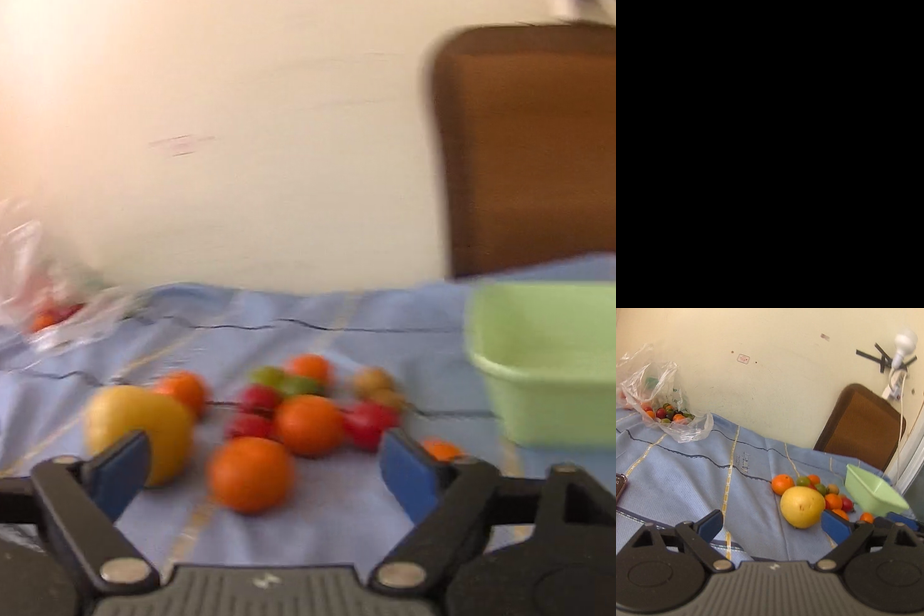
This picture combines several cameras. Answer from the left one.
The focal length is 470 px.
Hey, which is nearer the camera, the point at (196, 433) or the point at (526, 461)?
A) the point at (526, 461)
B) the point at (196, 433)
A
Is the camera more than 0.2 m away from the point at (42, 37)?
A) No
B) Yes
B
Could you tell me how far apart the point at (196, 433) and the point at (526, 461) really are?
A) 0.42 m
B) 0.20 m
B
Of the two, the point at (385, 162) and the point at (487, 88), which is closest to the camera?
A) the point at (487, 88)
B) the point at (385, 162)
A
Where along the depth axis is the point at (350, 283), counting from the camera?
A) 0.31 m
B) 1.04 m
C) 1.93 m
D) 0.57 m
D
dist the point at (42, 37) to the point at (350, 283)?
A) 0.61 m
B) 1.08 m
A
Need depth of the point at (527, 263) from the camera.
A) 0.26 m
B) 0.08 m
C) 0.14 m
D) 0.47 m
D
